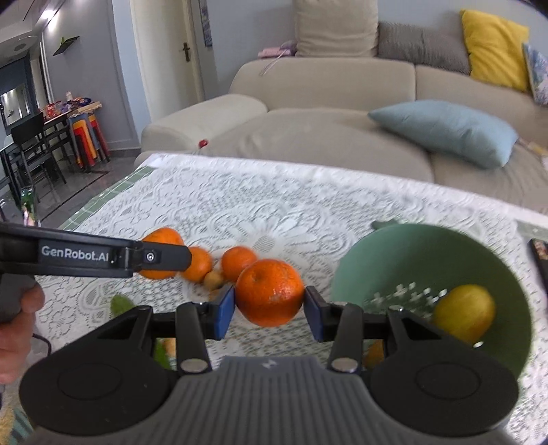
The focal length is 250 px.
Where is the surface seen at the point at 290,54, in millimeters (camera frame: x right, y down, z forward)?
(108, -960, 1157)

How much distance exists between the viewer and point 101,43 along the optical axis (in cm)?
155.8

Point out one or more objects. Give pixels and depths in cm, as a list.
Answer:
- yellow fruit (464, 313): 17.4 cm
- green bowl (370, 260): 24.3 cm

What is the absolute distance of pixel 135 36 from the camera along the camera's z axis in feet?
5.306

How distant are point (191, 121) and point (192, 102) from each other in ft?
7.224

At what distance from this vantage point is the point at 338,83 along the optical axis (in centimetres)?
105.6

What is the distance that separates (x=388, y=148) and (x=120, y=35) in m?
2.413

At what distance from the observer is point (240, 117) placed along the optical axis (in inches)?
41.48

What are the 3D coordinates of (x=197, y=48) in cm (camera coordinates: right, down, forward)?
(-84.6, -211.4, 234.1)

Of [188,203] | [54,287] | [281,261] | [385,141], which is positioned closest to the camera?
[281,261]

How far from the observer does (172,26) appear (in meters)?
2.010

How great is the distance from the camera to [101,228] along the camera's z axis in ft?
1.501

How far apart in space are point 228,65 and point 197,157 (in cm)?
112.9

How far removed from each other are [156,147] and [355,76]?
94.5 centimetres

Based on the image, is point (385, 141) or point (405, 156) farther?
point (385, 141)

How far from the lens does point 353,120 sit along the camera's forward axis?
80.1cm

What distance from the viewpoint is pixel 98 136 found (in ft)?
7.004

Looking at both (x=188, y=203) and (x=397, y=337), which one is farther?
(x=188, y=203)
